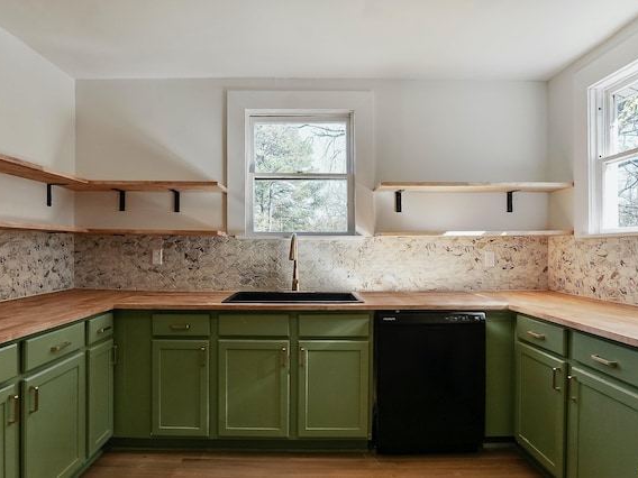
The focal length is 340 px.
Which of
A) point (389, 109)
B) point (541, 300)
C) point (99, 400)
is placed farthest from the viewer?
point (389, 109)

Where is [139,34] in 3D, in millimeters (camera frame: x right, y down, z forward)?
(-1086, -1241, 2055)

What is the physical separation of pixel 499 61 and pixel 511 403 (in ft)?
7.42

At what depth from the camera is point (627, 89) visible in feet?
7.11

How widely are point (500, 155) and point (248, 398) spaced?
253 centimetres

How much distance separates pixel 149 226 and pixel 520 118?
9.83 feet

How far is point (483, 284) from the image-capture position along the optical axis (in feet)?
8.80

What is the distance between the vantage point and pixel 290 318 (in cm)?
207

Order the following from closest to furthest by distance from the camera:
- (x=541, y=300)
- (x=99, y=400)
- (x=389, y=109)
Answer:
(x=99, y=400)
(x=541, y=300)
(x=389, y=109)

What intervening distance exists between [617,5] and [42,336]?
10.8ft

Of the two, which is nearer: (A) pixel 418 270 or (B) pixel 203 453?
(B) pixel 203 453

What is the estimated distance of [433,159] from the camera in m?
2.69

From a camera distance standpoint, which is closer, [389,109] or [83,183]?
[83,183]

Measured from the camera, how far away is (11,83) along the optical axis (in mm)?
2056

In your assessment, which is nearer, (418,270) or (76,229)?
(76,229)

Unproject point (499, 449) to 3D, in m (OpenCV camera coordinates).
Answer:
(1.12, 1.31, 2.17)

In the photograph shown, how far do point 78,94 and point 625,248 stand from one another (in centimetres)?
389

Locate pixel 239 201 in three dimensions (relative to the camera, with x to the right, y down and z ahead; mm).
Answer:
(-604, -286, 2600)

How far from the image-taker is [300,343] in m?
2.07

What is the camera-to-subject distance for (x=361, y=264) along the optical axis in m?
2.63

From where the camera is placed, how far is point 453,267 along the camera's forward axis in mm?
2666

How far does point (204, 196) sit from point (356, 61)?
4.83 feet

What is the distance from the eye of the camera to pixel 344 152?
107 inches
